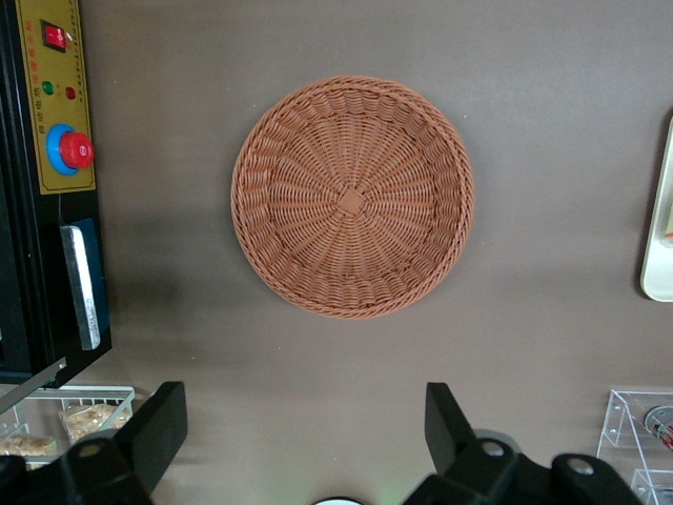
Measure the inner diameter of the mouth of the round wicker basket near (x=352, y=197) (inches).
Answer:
11 in
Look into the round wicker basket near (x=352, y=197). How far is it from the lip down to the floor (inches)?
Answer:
2 in
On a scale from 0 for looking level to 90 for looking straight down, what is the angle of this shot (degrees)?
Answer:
75°
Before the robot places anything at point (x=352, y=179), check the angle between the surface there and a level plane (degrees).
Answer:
1°
